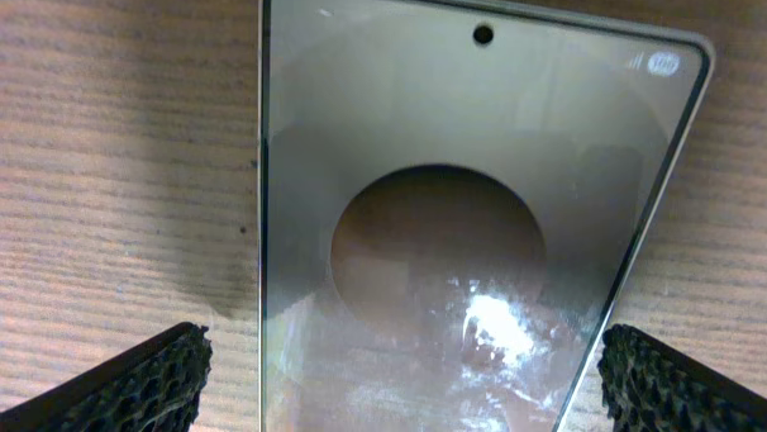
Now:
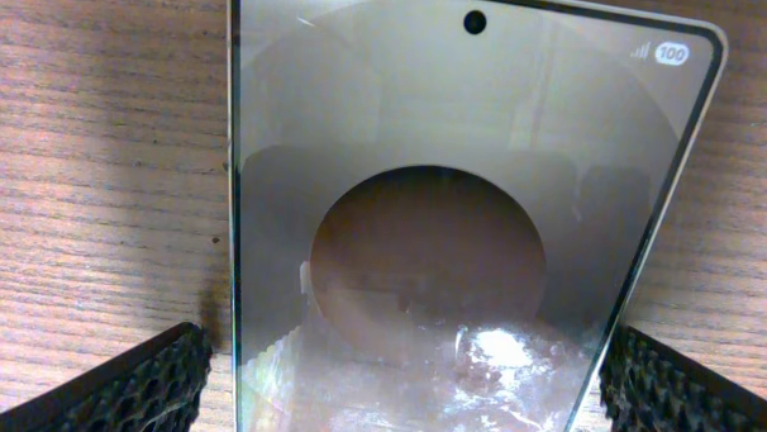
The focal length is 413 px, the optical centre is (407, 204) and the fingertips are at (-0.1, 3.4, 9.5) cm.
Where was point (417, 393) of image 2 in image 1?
[426, 371]
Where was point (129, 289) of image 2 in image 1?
[164, 274]
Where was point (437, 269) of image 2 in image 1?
[446, 257]
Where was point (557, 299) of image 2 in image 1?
[556, 287]
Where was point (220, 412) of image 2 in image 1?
[245, 387]
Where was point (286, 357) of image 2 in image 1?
[307, 338]
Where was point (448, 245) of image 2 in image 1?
[457, 236]
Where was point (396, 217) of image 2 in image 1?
[409, 210]
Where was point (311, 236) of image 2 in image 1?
[332, 227]
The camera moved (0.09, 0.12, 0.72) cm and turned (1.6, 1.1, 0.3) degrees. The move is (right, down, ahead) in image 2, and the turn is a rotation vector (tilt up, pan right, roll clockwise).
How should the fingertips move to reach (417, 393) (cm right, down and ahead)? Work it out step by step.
Match in image 1: (426, 371)
Lens distortion: small
Without the rotation = (426, 371) rotated by (-1.6, -1.1, -0.3) degrees = (419, 384)
Parallax in y = 384 - 393 = -9 px, too small to triangulate
Depth ≈ 9.6 cm
Right of the camera = (x - centre x) × depth / focal length = (417 - 407) × 9.6 / 413 = 0.2 cm
Down from the camera = (y - centre y) × depth / focal length = (393 - 204) × 9.6 / 413 = 4.4 cm
Offset = (right, down, depth) - fingertips = (0.2, 4.4, 9.6) - (-0.1, 3.4, 9.5) = (0.3, 1.0, 0.1) cm
Would closing now pinch that exact spot? yes
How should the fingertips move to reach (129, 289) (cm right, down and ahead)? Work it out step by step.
Match in image 1: (164, 274)
Lens distortion: small
Without the rotation = (164, 274) rotated by (-1.6, -1.1, -0.3) degrees = (152, 288)
Parallax in x = 152 - 129 = 23 px
Pixels from centre = 152 - 407 = -255 px
Depth = (focal length × move right - pixels from centre × move ahead) / parallax = (413 × 0.09 - (-255) × 0.72) / 23 = (37.17 - (-183.6)) / 23 = 220.77 / 23 = 9.6 cm
Right of the camera = (x - centre x) × depth / focal length = (129 - 407) × 9.6 / 413 = -6.5 cm
Down from the camera = (y - centre y) × depth / focal length = (289 - 204) × 9.6 / 413 = 2.0 cm
Offset = (right, down, depth) - fingertips = (-6.5, 2.0, 9.6) - (-0.1, 3.4, 9.5) = (-6.4, -1.4, 0.1) cm
Would closing now pinch that exact spot? no
